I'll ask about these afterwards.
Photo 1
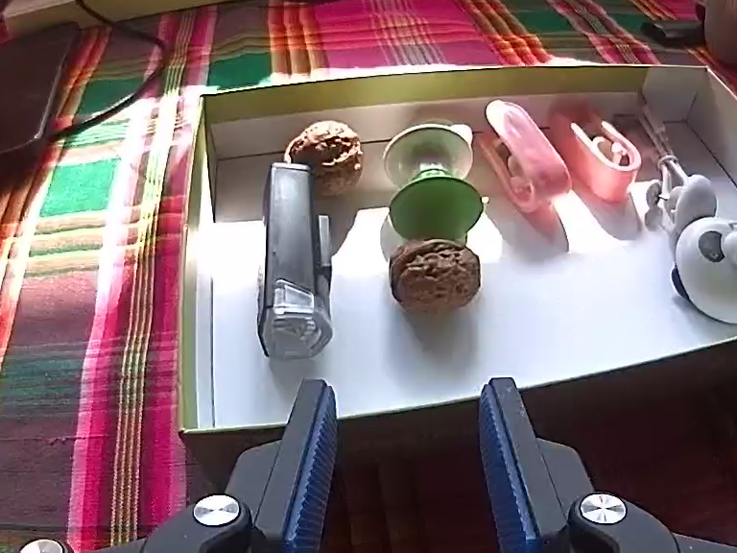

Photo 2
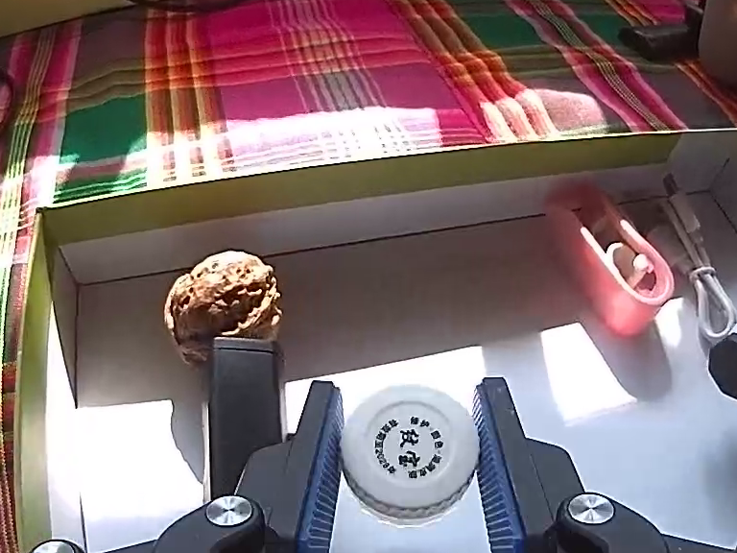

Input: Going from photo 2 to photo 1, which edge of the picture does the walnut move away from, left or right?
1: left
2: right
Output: 1: left
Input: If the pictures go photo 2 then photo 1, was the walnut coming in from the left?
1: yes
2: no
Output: 1: yes
